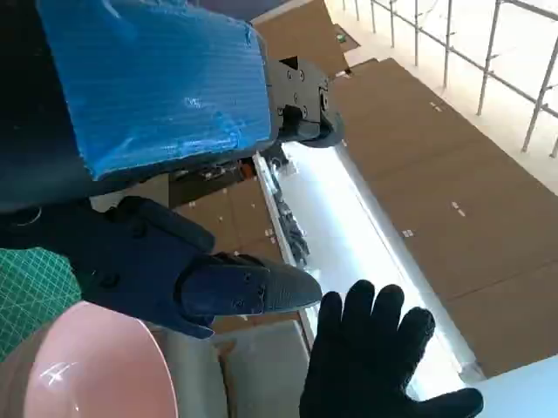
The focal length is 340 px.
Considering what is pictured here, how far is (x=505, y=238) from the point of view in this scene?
1.882 meters

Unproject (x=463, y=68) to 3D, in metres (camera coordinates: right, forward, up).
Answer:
(1.755, 3.206, 1.354)

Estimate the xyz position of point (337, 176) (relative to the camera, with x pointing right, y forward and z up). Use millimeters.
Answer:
(522, 2988, 304)

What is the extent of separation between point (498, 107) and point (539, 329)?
1980 millimetres

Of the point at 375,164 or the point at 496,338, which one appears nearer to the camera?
the point at 496,338

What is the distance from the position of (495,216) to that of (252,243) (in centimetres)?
154.2

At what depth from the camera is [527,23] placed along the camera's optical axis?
261.7cm

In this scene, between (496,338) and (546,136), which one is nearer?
(496,338)

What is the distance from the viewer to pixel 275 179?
327.2 centimetres

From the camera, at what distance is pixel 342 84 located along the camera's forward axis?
10.752ft

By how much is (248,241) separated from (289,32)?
8.153ft

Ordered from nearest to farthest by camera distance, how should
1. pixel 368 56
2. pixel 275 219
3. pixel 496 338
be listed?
pixel 496 338, pixel 275 219, pixel 368 56

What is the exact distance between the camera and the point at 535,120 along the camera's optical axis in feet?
8.481

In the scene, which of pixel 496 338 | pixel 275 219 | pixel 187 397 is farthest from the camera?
pixel 275 219

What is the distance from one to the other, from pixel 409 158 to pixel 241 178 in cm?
140.8

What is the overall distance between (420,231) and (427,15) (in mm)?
2624

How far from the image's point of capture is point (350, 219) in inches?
103.11

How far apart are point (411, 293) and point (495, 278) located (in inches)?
17.12

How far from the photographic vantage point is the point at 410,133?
102.59 inches

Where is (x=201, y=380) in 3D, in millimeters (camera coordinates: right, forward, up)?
(-309, 1379, -686)

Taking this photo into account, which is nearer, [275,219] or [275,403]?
[275,403]

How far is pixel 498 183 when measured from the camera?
6.917ft

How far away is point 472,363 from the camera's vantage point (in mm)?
1603
